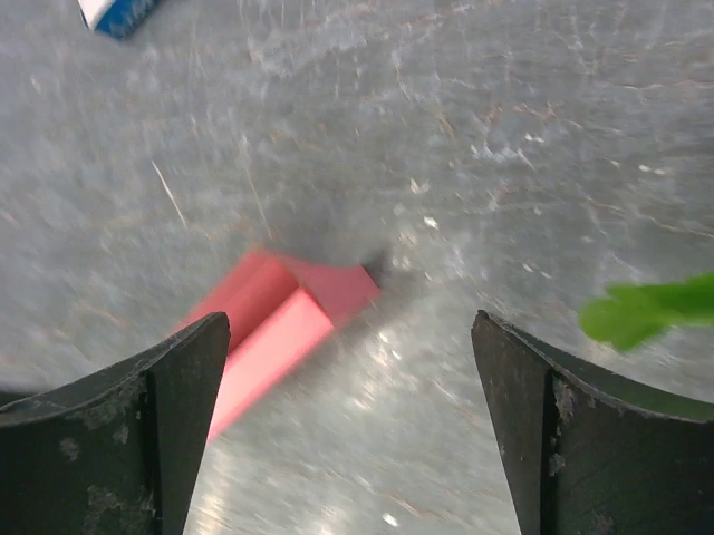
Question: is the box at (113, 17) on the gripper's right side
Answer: no

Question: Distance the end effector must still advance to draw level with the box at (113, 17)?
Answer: 0.313m

